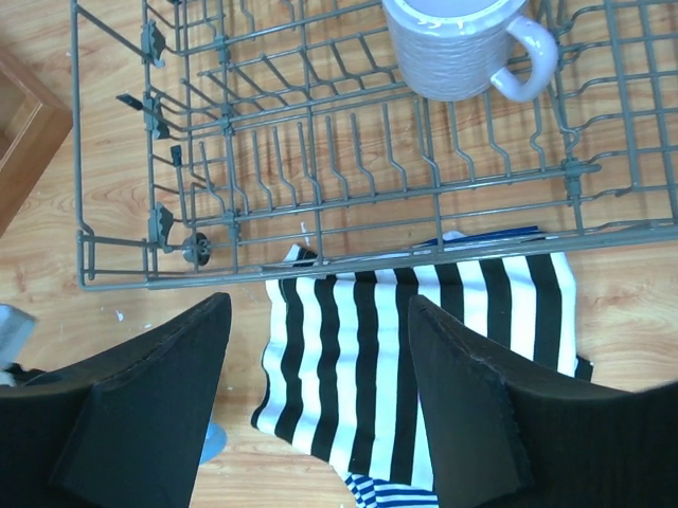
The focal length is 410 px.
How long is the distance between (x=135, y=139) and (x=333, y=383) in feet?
1.222

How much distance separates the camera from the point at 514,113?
0.379 metres

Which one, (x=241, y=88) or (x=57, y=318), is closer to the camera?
(x=241, y=88)

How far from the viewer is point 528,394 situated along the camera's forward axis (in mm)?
61

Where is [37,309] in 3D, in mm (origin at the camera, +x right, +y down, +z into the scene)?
(-386, 76, 527)

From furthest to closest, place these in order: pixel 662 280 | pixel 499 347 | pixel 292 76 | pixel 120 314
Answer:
1. pixel 120 314
2. pixel 292 76
3. pixel 662 280
4. pixel 499 347

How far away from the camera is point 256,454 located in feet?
1.422

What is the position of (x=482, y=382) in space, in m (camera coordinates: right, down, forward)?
(0.027, 0.024, 0.075)

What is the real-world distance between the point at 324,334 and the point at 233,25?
36.1 cm

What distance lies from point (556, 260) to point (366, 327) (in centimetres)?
17.2

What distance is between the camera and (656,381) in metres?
0.339

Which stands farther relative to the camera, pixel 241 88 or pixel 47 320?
pixel 47 320

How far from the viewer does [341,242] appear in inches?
16.45

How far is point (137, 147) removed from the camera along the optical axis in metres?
0.497

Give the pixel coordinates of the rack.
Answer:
[371,265]

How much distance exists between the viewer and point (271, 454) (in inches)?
16.88

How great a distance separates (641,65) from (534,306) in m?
0.230

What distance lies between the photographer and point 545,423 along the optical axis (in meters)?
0.053
